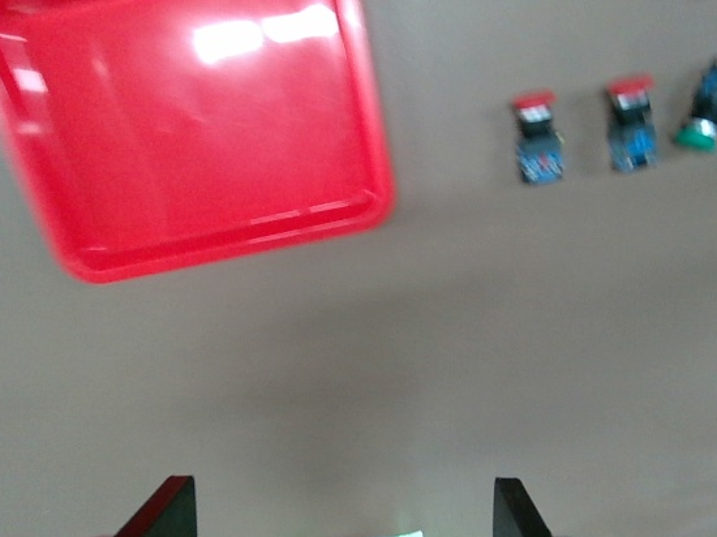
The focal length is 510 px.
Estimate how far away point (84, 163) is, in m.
0.479
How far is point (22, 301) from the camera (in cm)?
52.9
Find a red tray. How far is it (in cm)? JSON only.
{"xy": [184, 121], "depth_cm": 46.8}
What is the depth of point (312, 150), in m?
0.481
